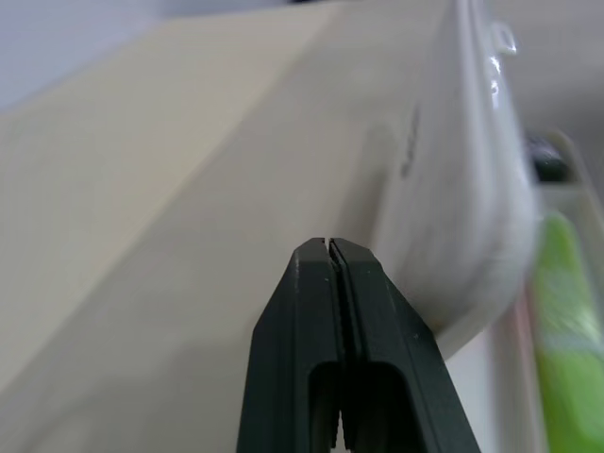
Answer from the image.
> distance from camera to the point at (356,289)?
[a] 11 centimetres [b] 5 centimetres [c] 7 centimetres [d] 16 centimetres
[c] 7 centimetres
> distance from camera to the point at (469,152)?
[a] 8 centimetres [b] 14 centimetres
[a] 8 centimetres
> distance from camera to the point at (356,284)?
[a] 12 centimetres [b] 4 centimetres [c] 7 centimetres [d] 20 centimetres
[c] 7 centimetres
> distance from camera to the point at (489,242)?
[a] 18 centimetres [b] 6 centimetres [c] 12 centimetres [d] 9 centimetres
[b] 6 centimetres
> distance from camera to the point at (500,242)?
[a] 10 centimetres [b] 6 centimetres
[b] 6 centimetres
> distance from camera to the point at (74,411)?
[a] 29 centimetres [b] 14 centimetres
[b] 14 centimetres
> From the camera, how far is the point at (512,375)?
[a] 36 centimetres [b] 61 centimetres [c] 13 centimetres [d] 21 centimetres
[c] 13 centimetres
